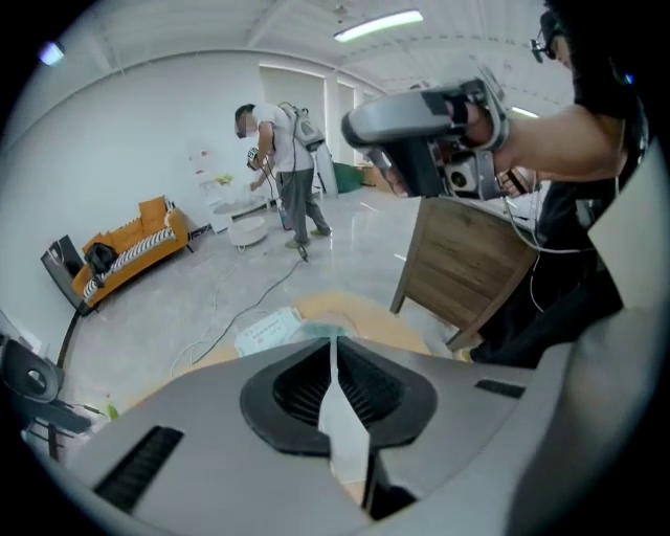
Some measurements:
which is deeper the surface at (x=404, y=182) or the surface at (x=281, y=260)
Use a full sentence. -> Between the surface at (x=404, y=182) and the surface at (x=281, y=260), the greater distance from the camera belongs to the surface at (x=281, y=260).
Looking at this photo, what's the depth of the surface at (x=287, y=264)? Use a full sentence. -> From the viewpoint of this photo, the surface at (x=287, y=264) is 1413 millimeters away.
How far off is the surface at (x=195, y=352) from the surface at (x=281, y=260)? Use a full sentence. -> A string stretched from the surface at (x=281, y=260) to the surface at (x=195, y=352) would measure 1018 millimeters.
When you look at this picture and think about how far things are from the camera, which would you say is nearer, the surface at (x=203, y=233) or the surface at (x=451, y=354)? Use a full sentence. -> Measured from the camera, the closer of the surface at (x=203, y=233) and the surface at (x=451, y=354) is the surface at (x=451, y=354).
